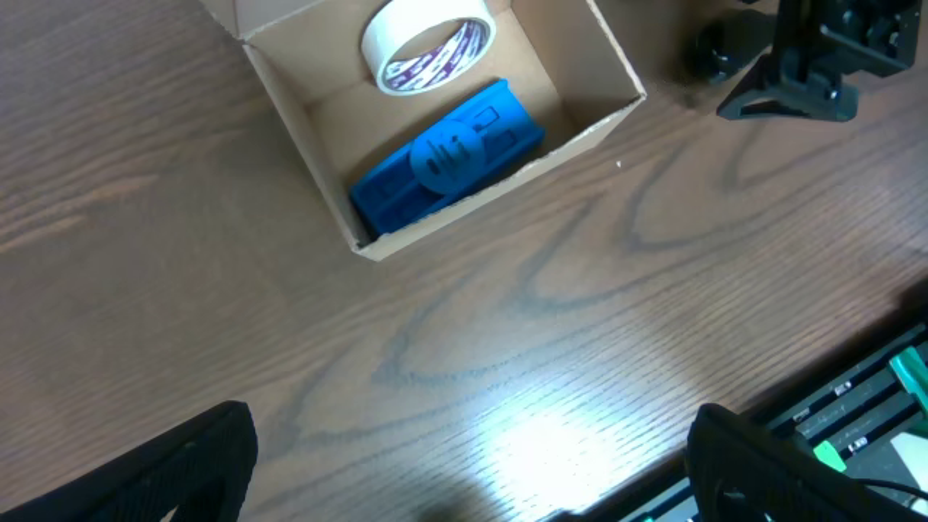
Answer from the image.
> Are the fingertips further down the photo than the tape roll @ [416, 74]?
yes
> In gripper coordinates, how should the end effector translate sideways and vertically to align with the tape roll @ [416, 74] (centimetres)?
left 3.6 cm and up 4.4 cm
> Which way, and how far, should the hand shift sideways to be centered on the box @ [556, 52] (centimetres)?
right 6.6 cm
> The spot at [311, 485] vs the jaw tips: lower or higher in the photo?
lower
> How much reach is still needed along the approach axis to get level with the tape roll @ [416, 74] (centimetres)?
about 29.6 cm
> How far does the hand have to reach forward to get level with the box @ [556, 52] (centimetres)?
about 31.0 cm
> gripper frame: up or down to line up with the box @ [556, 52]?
up
